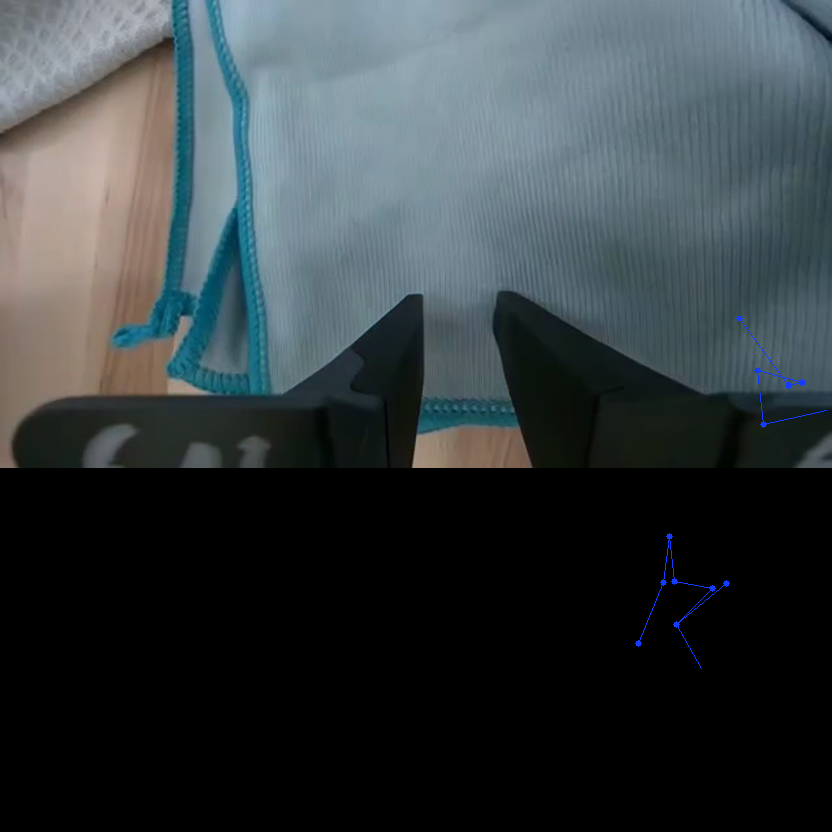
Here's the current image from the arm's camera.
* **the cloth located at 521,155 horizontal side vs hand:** right
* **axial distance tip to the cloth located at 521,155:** 0.7 centimetres
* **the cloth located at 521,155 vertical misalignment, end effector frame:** up: 3.9 centimetres
